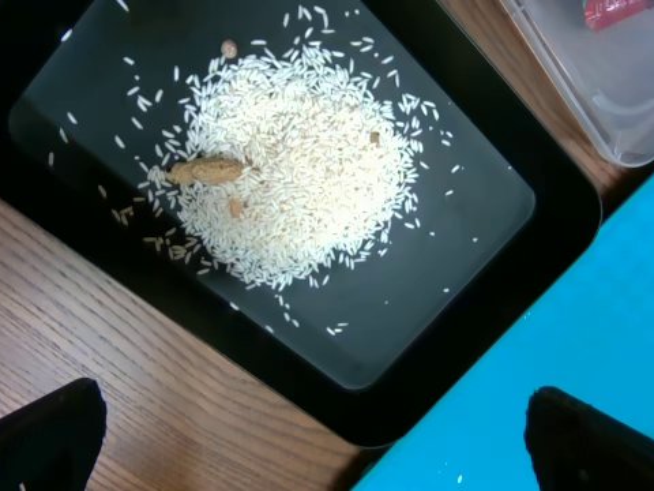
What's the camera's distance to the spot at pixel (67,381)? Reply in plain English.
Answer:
Somewhere near 24.8 centimeters.
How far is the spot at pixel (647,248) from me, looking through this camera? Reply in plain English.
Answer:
Around 28.5 centimeters.
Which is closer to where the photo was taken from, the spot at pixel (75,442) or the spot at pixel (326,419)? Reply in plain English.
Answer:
That's the spot at pixel (75,442).
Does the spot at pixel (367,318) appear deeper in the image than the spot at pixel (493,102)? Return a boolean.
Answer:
true
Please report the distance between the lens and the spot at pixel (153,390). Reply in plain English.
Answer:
Close to 25.8 centimeters.
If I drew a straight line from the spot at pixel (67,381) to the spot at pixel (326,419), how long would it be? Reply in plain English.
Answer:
Straight line: 14.9 centimeters.
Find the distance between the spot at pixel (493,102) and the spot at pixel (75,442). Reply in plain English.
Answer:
Looks like 21.7 centimeters.
